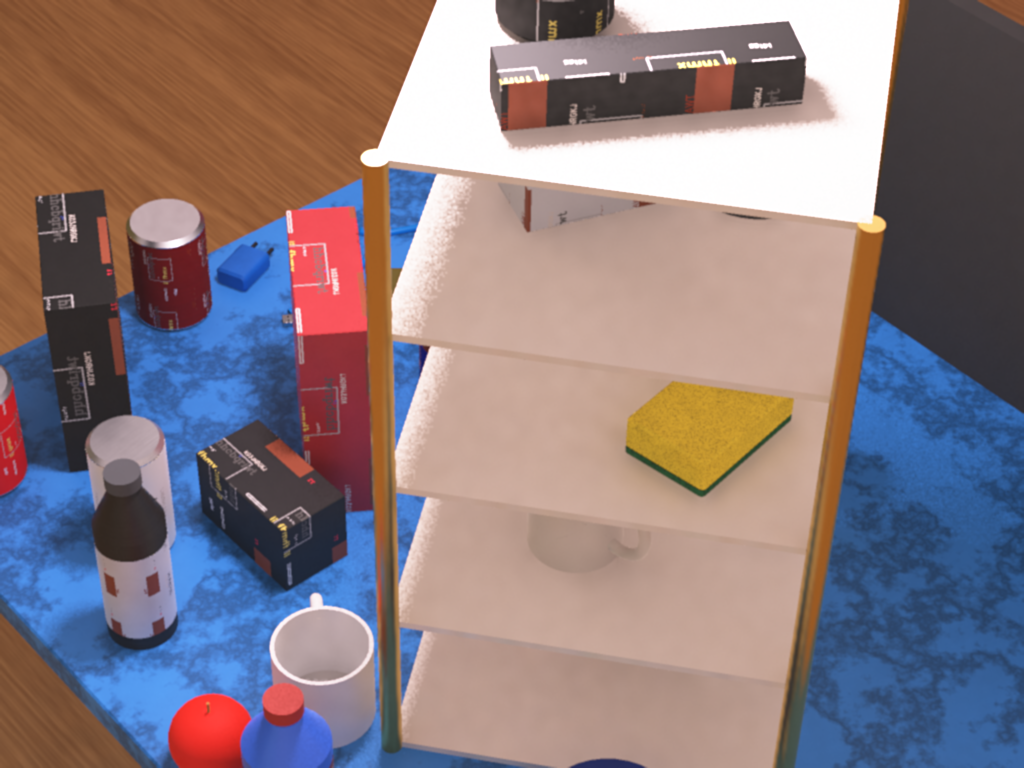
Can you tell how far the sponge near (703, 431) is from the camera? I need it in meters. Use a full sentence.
From the viewpoint of this photo, the sponge near (703, 431) is 1.60 m away.
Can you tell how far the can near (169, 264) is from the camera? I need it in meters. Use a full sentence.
From the viewpoint of this photo, the can near (169, 264) is 2.10 m away.
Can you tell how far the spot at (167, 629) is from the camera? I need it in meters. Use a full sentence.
From the viewpoint of this photo, the spot at (167, 629) is 1.87 m away.
